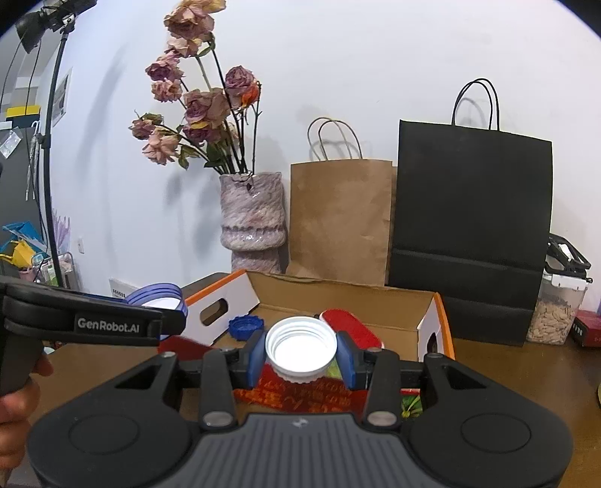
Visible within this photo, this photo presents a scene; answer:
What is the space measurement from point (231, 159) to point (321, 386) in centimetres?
41.5

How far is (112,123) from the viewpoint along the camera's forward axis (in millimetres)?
813

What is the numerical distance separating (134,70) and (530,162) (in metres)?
1.192

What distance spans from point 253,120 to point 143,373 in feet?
2.031

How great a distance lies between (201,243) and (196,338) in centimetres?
44.8

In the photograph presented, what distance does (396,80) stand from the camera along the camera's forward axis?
0.412 metres

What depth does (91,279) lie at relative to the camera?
1.216 meters

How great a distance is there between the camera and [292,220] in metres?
0.547

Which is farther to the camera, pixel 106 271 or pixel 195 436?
pixel 106 271

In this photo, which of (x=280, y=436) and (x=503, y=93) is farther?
(x=503, y=93)

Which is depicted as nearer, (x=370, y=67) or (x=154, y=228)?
(x=370, y=67)

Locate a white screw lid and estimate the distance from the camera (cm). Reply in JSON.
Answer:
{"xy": [301, 345], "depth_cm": 13.6}

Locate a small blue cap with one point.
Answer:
(246, 327)

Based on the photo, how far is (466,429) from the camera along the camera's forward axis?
4.6 centimetres

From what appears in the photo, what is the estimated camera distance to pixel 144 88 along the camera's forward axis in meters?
0.689

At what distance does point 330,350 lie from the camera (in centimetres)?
13.2

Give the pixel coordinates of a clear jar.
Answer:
(560, 312)

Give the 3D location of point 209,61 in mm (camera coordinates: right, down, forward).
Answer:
(-245, -559, 555)

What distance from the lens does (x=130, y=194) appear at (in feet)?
2.782

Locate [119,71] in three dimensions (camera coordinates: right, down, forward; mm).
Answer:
(-742, -813, 729)
